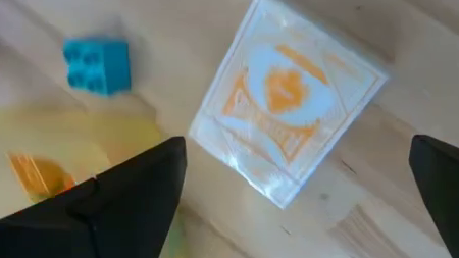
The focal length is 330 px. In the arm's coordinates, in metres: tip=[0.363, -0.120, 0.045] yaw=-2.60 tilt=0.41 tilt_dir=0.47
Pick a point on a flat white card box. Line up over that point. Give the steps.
Flat white card box: pixel (288, 98)
Going straight down, the gripper lands at: (331, 105)
Offset right in the image ≈ -0.021 m
Offset up in the image ≈ 0.001 m
Image right, in the arm's axes = (cos(yaw), sin(yaw)) = (cos(-2.60), sin(-2.60)) = (-0.857, -0.516)
Image up, in the arm's axes = (-sin(yaw), cos(yaw)) = (0.516, -0.857)
Move = offset right × image right + offset up × image up = -0.021 × (-0.857, -0.516) + 0.001 × (0.516, -0.857) = (0.019, 0.010) m
New position = tip + move = (0.363, -0.120) + (0.019, 0.010) = (0.382, -0.110) m
Length of the move = √(0.019² + 0.010²) = 0.021 m
Already lined up (within 0.02 m)? 0.021 ≥ 0.02, so no
